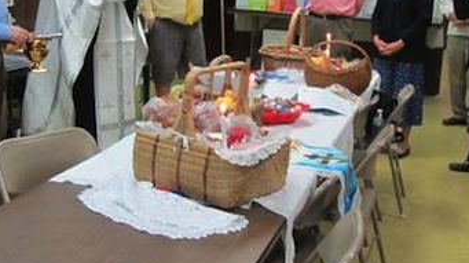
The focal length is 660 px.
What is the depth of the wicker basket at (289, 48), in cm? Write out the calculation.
Opposite edges: (296, 8), (296, 69)
Actual size: about 34.1 cm
Size in pixels = 69 - 8 = 61 px
Distance = focal length * actual size / size in pixels = 660 * 34.1 / 61 = 369.0 cm
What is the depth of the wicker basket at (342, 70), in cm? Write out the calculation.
Opposite edges: (303, 68), (372, 68)
Actual size: about 34.3 cm
Size in pixels = 372 - 303 = 69 px
Distance = focal length * actual size / size in pixels = 660 * 34.3 / 69 = 328.1 cm
